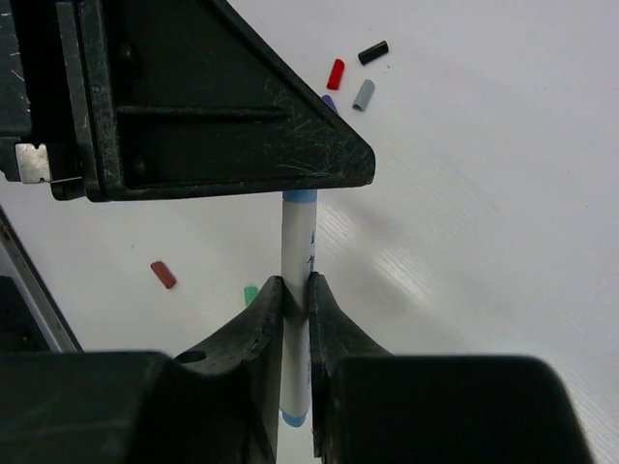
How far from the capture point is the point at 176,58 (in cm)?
10.7

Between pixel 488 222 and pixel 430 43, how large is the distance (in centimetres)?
19.2

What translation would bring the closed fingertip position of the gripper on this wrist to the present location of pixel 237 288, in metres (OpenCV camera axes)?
(-0.065, 0.032, 0.214)

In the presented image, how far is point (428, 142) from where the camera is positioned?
1.148 ft

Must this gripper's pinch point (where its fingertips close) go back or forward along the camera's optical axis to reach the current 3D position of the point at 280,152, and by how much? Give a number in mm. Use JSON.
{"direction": "back", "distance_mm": 28}

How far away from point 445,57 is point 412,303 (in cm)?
23.9

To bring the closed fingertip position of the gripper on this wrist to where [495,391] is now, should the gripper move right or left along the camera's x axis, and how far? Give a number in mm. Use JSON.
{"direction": "right", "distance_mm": 21}

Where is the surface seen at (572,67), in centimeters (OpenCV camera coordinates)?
(23.0, -14.8, 33.3)

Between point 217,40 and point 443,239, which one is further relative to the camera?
point 443,239

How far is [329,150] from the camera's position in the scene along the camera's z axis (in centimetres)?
12.5

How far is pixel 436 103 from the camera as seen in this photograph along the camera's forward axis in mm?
358

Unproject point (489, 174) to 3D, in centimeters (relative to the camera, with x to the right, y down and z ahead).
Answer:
(15.4, -5.2, 32.7)

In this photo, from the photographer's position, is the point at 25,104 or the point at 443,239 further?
the point at 443,239

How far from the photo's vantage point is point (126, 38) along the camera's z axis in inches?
4.00

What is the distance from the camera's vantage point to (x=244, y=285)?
361 millimetres

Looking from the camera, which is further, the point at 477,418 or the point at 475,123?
the point at 475,123

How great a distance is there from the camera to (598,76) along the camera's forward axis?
32.4 centimetres

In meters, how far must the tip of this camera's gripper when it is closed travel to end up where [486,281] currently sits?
0.214

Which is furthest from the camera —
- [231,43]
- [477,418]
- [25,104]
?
[231,43]

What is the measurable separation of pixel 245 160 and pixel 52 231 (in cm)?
43.5

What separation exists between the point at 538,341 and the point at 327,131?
257 millimetres

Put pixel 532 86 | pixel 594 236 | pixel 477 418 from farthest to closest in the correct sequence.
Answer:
pixel 532 86, pixel 594 236, pixel 477 418

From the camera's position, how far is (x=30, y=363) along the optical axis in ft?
0.113

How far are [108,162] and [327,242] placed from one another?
0.858 ft

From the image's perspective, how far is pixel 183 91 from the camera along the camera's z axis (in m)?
0.109

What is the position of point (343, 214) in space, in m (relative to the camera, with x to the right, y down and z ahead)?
(0.030, -0.019, 0.354)

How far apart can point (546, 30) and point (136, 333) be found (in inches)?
19.16
